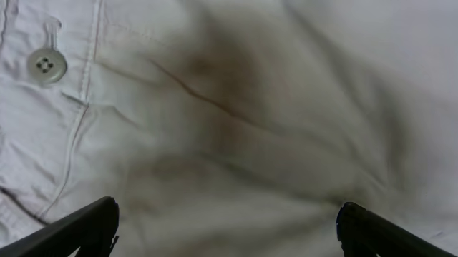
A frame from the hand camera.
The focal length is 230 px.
**Question:** What forward distance along the gripper's pointing direction separates the fingertips from the button at (46, 63)?
**Answer:** 59 mm

**Question:** Is the separation between the cloth at (239, 113) and the tool tip below 99 mm? (yes/no)
**Answer:** Yes

**Question:** need to line up on the button at (46, 63), how much each way
**Answer:** Left 101 mm, up 49 mm

